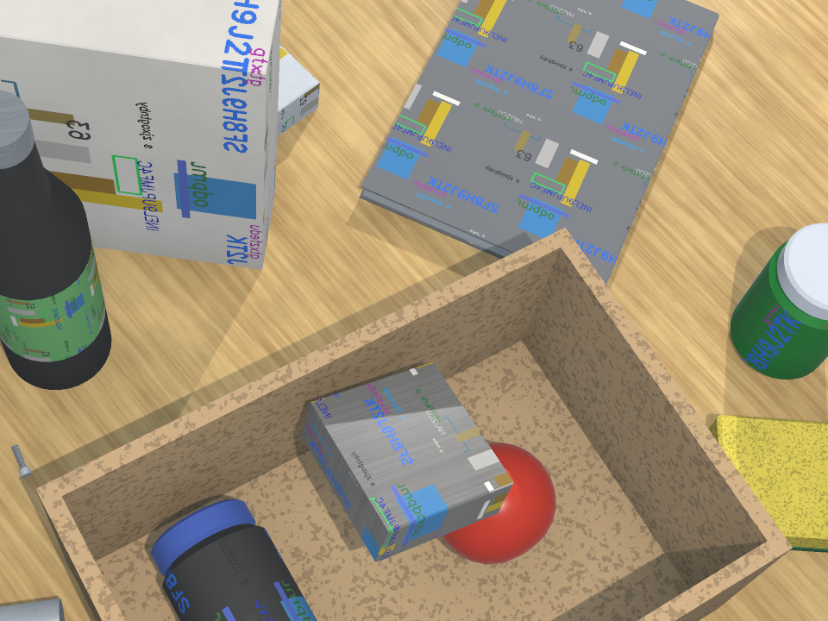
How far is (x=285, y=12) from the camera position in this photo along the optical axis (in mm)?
924

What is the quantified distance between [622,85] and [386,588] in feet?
1.213

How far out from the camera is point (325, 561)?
760 millimetres

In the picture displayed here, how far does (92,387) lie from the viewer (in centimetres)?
79.3

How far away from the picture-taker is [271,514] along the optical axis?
768 mm

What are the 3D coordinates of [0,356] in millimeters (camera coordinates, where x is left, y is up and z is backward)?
(238, -27, -795)

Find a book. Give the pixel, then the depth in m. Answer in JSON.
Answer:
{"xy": [541, 122], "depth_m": 0.891}

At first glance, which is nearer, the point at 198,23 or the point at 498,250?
the point at 198,23

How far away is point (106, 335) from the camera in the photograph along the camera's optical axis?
784 millimetres

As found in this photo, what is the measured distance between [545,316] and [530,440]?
0.245 feet

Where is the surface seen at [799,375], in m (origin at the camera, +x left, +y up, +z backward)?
(-0.233, -0.039, -0.833)

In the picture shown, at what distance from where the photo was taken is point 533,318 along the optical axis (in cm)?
80.2

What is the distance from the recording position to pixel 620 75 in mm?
914

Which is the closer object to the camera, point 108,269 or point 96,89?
point 96,89

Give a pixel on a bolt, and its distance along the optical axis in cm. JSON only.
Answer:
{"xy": [21, 462], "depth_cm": 76.4}

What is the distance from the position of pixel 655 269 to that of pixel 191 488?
0.325m

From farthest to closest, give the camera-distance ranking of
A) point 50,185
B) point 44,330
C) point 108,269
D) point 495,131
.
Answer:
1. point 495,131
2. point 108,269
3. point 44,330
4. point 50,185

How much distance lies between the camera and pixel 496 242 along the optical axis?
0.848 m

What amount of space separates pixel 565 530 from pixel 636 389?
0.351 ft
